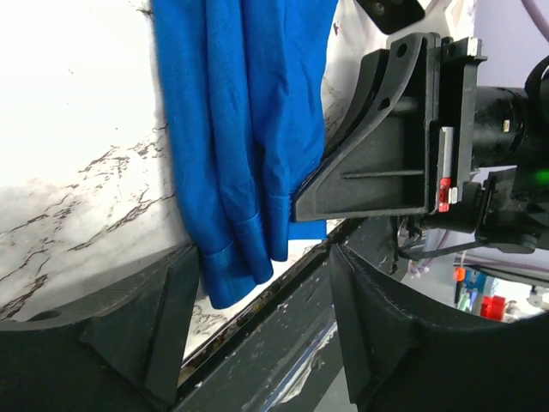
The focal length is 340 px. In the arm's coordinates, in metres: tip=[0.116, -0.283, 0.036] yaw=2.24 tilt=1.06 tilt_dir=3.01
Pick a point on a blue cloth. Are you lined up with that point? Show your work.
Blue cloth: pixel (241, 62)
Where the gripper would land if lowered vertically: (239, 246)
Error right in the picture ≈ -0.001 m
Error up in the picture ≈ 0.080 m
Picture right, in the arm's axes = (cos(yaw), sin(yaw)) = (cos(2.24), sin(2.24)) = (-0.620, 0.784)
Picture up, in the arm's axes = (-sin(yaw), cos(yaw)) = (-0.784, -0.620)
Move = error right · picture right + error up · picture up = -0.001 · (-0.620, 0.784) + 0.080 · (-0.784, -0.620) = (-0.062, -0.050) m
Target = tip + move = (0.116, -0.283) + (-0.062, -0.050) = (0.054, -0.333) m
Length of the move = √((-0.062)² + (-0.050)²) = 0.080 m
Lined up (within 0.02 m)? 0.080 ≥ 0.02, so no
